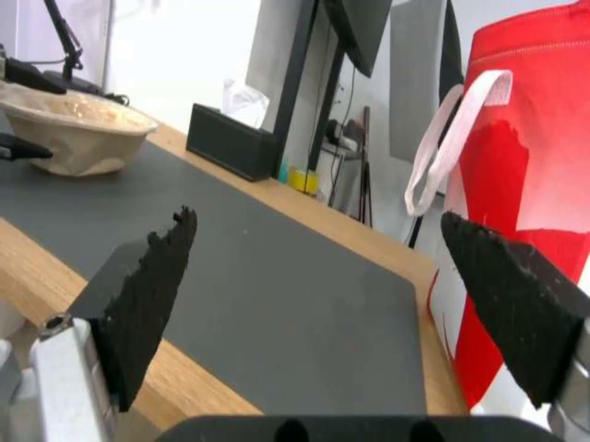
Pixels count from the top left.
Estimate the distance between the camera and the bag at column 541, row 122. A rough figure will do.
The bag at column 541, row 122 lies at roughly 24 cm from the camera.
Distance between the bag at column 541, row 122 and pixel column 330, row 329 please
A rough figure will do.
The estimated distance from pixel column 330, row 329 to the bag at column 541, row 122 is 25 cm.
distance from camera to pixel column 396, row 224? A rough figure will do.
Seen from the camera, pixel column 396, row 224 lies at a depth of 294 cm.
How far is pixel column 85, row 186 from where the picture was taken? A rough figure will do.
Along the camera's viewing axis, pixel column 85, row 186 is 39 cm out.
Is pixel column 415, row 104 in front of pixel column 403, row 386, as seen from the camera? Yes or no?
no
